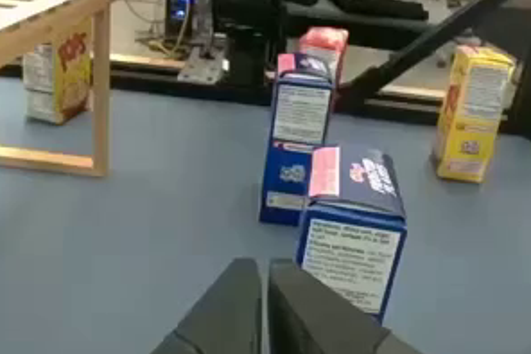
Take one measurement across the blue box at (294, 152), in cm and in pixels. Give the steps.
Real span ~ 13.0 cm
Edges: (285, 223), (308, 57)
Apparent span = sqrt((308 - 285)**2 + (223 - 57)**2) = 168 px
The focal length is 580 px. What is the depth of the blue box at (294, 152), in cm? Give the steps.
Depth = focal length * real span / apparent span = 580 * 13.0 / 168 = 44.9 cm
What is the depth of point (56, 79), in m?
0.60
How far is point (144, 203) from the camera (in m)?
0.48
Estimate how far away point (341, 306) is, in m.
0.08
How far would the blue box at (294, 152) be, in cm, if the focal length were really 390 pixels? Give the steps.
Depth = focal length * real span / apparent span = 390 * 13.0 / 168 = 30.2 cm
